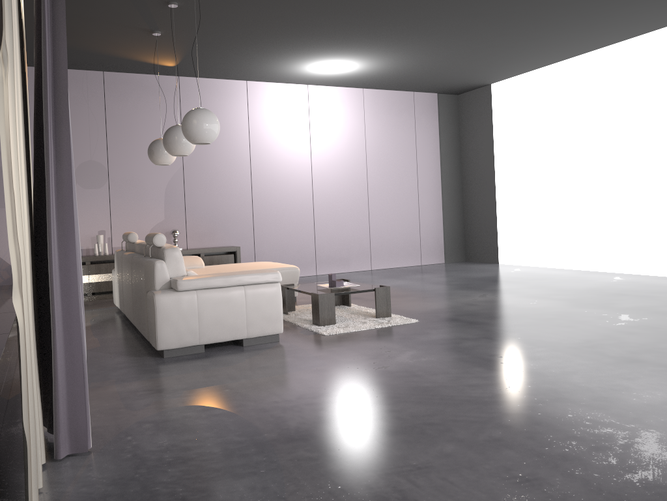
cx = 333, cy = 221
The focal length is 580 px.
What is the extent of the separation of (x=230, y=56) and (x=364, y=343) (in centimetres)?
459

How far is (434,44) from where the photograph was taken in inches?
282

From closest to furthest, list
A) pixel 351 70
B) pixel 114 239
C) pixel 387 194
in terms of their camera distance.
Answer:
pixel 114 239 → pixel 351 70 → pixel 387 194

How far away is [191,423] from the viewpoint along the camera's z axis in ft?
8.75

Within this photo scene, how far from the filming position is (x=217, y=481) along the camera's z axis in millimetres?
2059

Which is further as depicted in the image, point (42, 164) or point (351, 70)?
point (351, 70)

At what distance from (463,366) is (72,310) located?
219 centimetres

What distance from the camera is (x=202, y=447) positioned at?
7.79ft

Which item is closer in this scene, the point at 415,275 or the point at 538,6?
the point at 538,6

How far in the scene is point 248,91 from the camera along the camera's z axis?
864 centimetres

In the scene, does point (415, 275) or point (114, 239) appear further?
point (415, 275)

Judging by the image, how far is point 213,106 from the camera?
8.40m

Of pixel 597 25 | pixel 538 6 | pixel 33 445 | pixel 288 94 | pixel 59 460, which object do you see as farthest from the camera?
pixel 288 94

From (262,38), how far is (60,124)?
4.70 metres

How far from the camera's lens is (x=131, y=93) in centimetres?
789

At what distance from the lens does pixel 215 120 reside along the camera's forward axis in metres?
4.64

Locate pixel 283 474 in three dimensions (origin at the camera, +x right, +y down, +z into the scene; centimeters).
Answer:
(-18, 91, 209)

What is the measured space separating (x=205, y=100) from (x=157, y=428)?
21.1 feet

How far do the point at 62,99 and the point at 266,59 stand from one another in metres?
5.47

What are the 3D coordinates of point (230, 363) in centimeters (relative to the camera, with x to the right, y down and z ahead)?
(-67, 92, 376)

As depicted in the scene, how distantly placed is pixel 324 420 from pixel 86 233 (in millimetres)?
5997

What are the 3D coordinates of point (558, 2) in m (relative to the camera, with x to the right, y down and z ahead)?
(2.30, -2.24, 5.90)

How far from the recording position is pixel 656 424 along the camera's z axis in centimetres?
240
